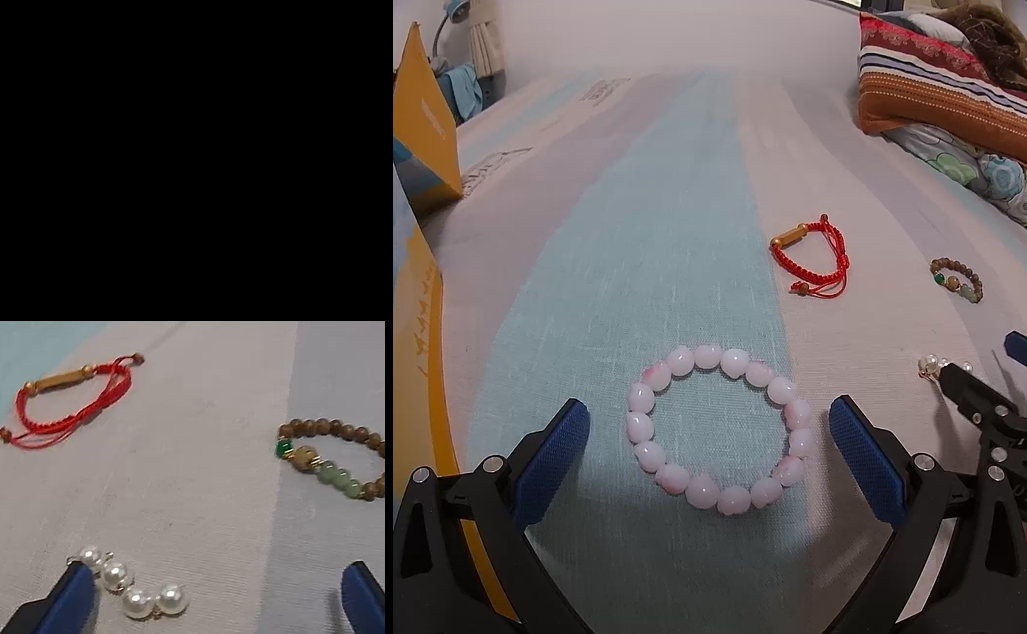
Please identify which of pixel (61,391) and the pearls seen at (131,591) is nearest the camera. pearls seen at (131,591)
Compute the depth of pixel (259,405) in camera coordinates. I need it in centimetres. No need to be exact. 20
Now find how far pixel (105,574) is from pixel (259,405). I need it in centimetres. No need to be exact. 13
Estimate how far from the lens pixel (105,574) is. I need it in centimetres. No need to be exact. 13
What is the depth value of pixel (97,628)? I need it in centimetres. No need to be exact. 12
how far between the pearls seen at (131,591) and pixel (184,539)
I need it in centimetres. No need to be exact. 3
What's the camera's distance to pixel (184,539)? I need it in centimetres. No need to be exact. 14
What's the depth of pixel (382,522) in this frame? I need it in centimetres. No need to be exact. 15
